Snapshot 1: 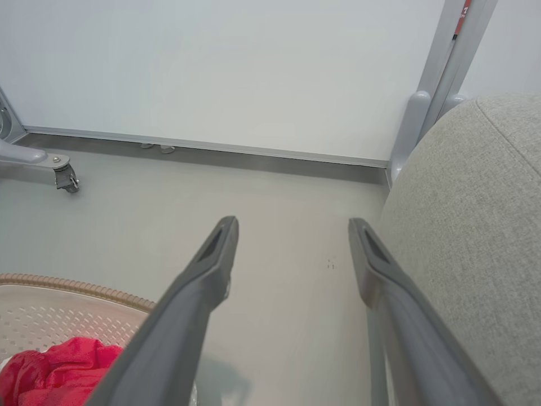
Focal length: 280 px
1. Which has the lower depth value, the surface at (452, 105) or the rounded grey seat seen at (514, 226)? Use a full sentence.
Comparing how far the surface at (452, 105) and the rounded grey seat seen at (514, 226) are from the camera, the nearer is the rounded grey seat seen at (514, 226).
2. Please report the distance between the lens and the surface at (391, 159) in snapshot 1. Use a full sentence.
The surface at (391, 159) in snapshot 1 appears at a camera distance of 58.8 cm.
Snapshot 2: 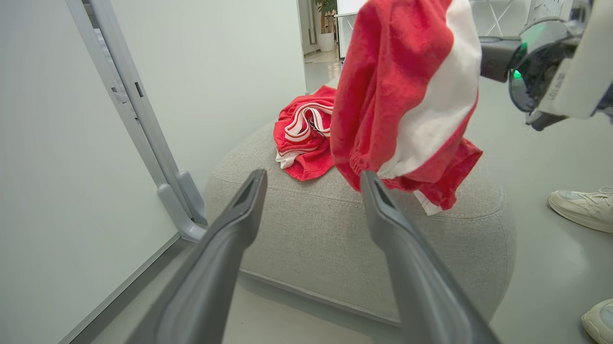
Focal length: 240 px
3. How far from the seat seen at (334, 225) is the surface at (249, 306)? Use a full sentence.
A string stretched from the surface at (249, 306) to the seat seen at (334, 225) would measure 36.3 cm.
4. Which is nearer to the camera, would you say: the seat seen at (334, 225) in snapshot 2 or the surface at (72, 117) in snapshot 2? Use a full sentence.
Checking the seat seen at (334, 225) in snapshot 2 against the surface at (72, 117) in snapshot 2, the one with less depth is the seat seen at (334, 225) in snapshot 2.
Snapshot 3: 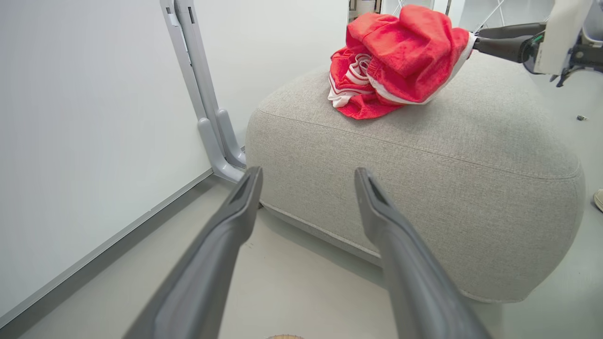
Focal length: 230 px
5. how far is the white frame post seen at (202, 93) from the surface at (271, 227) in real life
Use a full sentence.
The straight-line distance between the surface at (271, 227) and the white frame post seen at (202, 93) is 41.0 cm.
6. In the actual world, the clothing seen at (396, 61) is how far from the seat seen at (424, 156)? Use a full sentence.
The vector from the clothing seen at (396, 61) to the seat seen at (424, 156) has a length of 13.0 cm.
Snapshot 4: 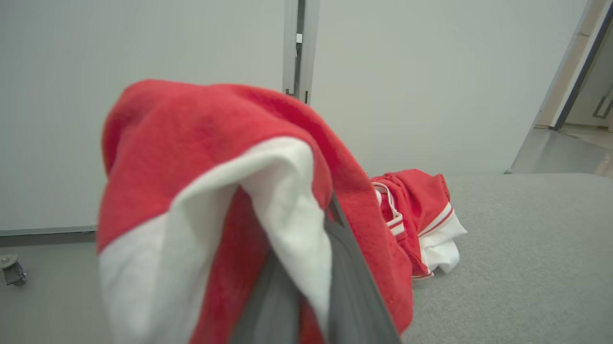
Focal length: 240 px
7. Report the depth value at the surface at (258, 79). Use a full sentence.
Seen from the camera, the surface at (258, 79) lies at a depth of 62.9 cm.
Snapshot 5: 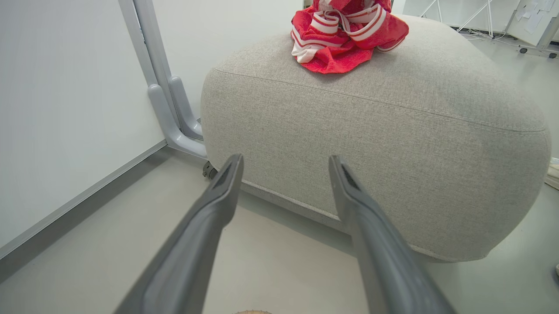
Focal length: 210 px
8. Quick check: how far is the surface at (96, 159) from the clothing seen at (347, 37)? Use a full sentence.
Going straight from the surface at (96, 159) to the clothing seen at (347, 37) covers 56.9 cm.
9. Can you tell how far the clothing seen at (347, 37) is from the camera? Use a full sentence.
The clothing seen at (347, 37) is at a depth of 32.0 cm.
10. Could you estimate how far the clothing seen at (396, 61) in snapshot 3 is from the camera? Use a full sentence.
The distance between the lens and the clothing seen at (396, 61) in snapshot 3 is 28.5 cm.
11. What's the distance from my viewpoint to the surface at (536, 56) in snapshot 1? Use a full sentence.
The camera's distance to the surface at (536, 56) in snapshot 1 comes out to 42.6 cm.
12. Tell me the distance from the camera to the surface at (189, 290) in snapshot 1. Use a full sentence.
In camera coordinates, the surface at (189, 290) in snapshot 1 has a depth of 7.6 cm.
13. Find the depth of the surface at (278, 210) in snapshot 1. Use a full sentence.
From where the picture was taken, the surface at (278, 210) in snapshot 1 is about 59.7 cm away.
